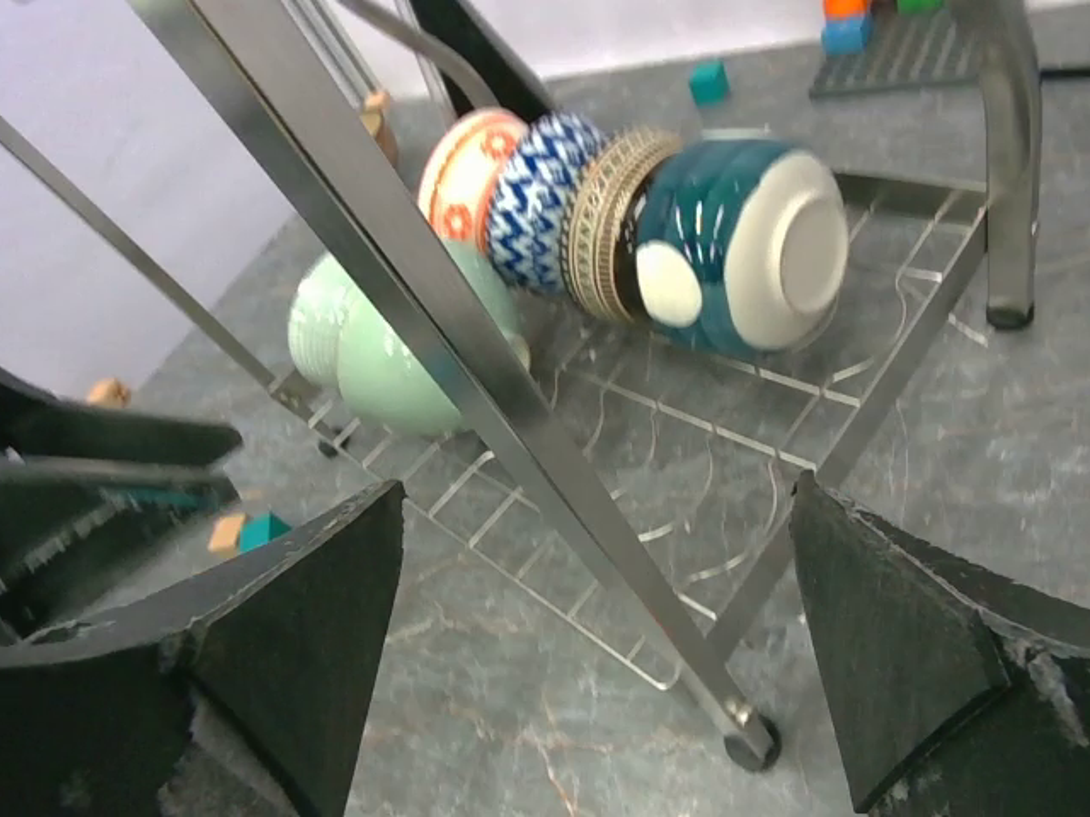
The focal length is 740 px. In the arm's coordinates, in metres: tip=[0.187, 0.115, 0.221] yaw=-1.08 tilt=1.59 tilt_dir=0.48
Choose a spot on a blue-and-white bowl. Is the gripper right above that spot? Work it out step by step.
Blue-and-white bowl: at (535, 188)
Where the gripper would land: (804, 765)
Gap right in the picture ≈ -0.078 m
Gap up in the picture ≈ 0.283 m
Picture right, in the arm's axes = (cos(yaw), sin(yaw)) = (cos(-1.08), sin(-1.08)) = (0.471, -0.882)
Picture up, in the arm's axes = (-sin(yaw), cos(yaw)) = (0.882, 0.471)
Move = gap right × picture right + gap up × picture up = -0.078 × (0.471, -0.882) + 0.283 × (0.882, 0.471) = (0.213, 0.202) m
New position = tip + move = (0.187, 0.115) + (0.213, 0.202) = (0.400, 0.317) m
Distance to move = √(0.213² + 0.202²) = 0.294 m
Lined up (within 0.02 m)? 0.294 ≥ 0.02, so no
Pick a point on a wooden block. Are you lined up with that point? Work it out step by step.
Wooden block: at (223, 540)
Where the gripper would land: (804, 765)
Gap right in the picture ≈ -0.362 m
Gap up in the picture ≈ 0.173 m
Picture right, in the arm's axes = (cos(yaw), sin(yaw)) = (cos(-1.08), sin(-1.08)) = (0.471, -0.882)
Picture up, in the arm's axes = (-sin(yaw), cos(yaw)) = (0.882, 0.471)
Move = gap right × picture right + gap up × picture up = -0.362 × (0.471, -0.882) + 0.173 × (0.882, 0.471) = (-0.018, 0.401) m
New position = tip + move = (0.187, 0.115) + (-0.018, 0.401) = (0.169, 0.516) m
Distance to move = √((-0.018)² + 0.401²) = 0.401 m
Lined up (within 0.02 m)? 0.401 ≥ 0.02, so no
